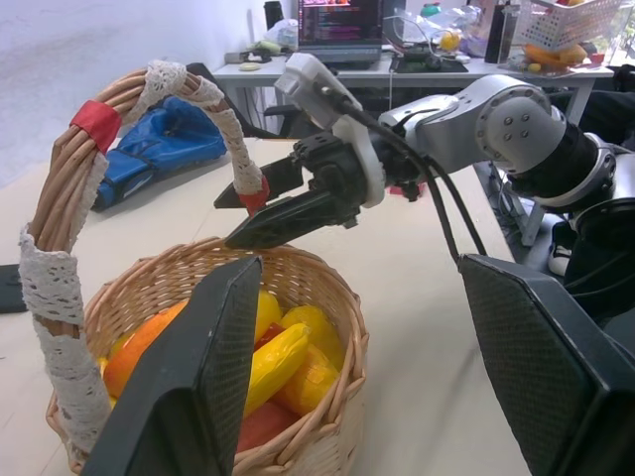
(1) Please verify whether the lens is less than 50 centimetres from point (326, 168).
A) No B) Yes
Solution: B) Yes
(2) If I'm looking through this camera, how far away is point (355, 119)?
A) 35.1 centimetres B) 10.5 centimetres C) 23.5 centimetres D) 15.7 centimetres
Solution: C) 23.5 centimetres
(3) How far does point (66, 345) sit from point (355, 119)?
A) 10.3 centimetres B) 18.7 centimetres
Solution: B) 18.7 centimetres
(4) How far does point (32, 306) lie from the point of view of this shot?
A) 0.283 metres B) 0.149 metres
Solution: B) 0.149 metres
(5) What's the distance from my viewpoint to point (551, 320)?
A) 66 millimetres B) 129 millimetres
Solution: A) 66 millimetres
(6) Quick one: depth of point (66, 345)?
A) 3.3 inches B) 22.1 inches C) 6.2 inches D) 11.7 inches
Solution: C) 6.2 inches
